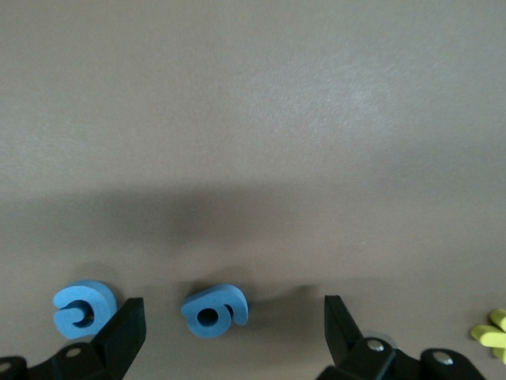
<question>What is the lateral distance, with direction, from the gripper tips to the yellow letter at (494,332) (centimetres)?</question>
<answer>13.5 cm right to line up with the yellow letter at (494,332).</answer>
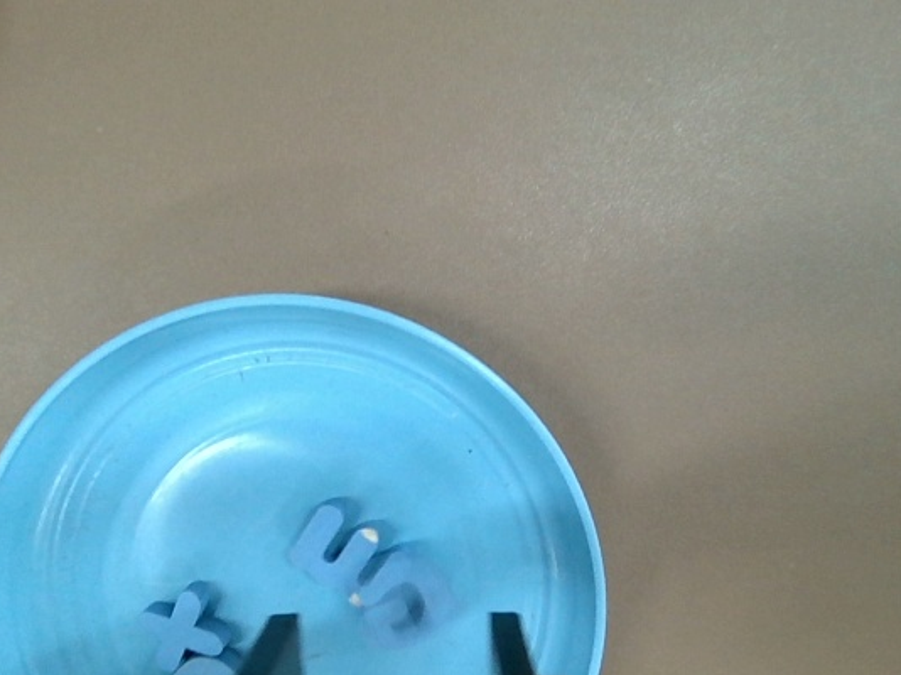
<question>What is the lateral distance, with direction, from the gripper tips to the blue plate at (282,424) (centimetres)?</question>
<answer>3.9 cm left to line up with the blue plate at (282,424).</answer>
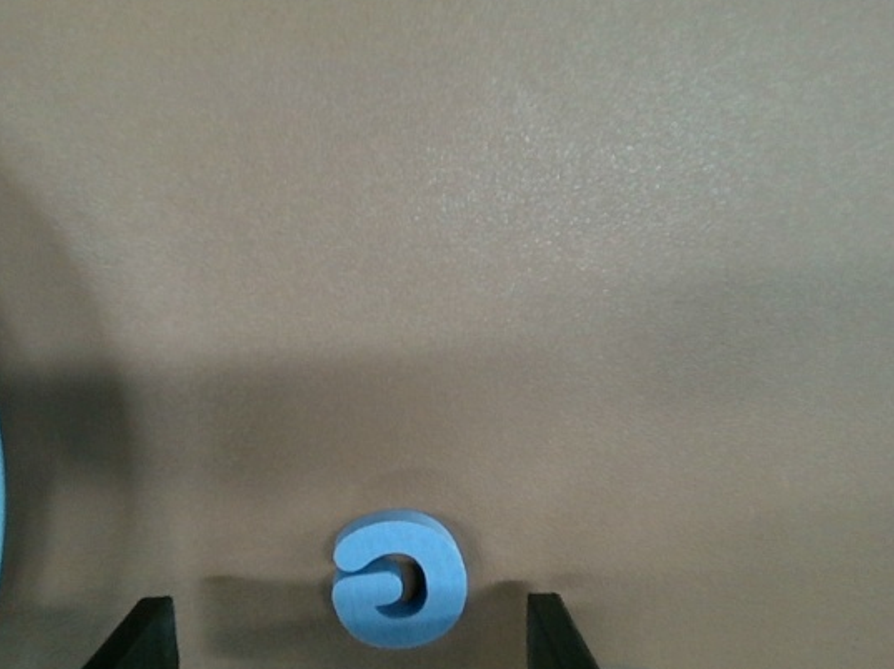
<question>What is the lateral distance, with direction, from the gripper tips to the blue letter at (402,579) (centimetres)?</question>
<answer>1.3 cm right to line up with the blue letter at (402,579).</answer>
